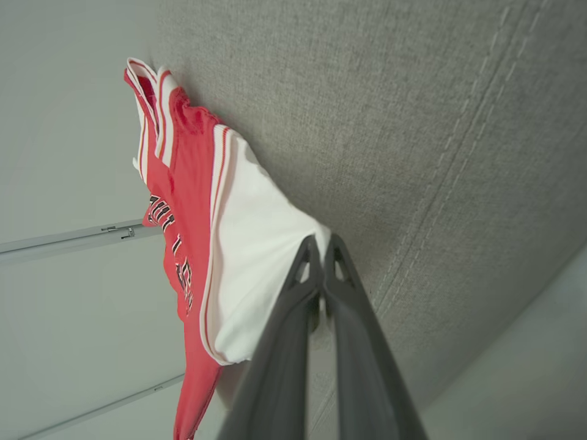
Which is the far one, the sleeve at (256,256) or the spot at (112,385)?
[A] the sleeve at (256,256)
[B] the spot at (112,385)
B
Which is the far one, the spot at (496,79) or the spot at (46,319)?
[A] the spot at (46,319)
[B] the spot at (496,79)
A
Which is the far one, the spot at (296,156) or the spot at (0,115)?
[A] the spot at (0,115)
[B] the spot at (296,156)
A
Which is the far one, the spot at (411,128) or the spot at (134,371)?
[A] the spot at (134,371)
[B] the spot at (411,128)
A
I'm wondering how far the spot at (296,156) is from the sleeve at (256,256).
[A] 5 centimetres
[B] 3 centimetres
A
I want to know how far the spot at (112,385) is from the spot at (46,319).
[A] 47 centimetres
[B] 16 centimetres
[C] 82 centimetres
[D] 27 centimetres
A
